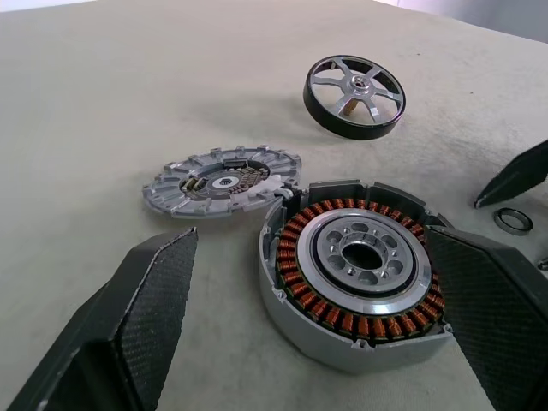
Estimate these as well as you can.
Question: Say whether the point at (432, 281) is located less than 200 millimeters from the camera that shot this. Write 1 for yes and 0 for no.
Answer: 1

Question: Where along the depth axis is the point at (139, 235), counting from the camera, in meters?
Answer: 0.142 meters or so.

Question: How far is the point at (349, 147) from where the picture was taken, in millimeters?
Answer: 208 millimeters or so.

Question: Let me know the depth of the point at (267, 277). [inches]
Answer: Close to 4.4 inches.

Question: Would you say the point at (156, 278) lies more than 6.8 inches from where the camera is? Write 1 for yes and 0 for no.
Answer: 0

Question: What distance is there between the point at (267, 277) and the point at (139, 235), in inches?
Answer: 2.5 inches

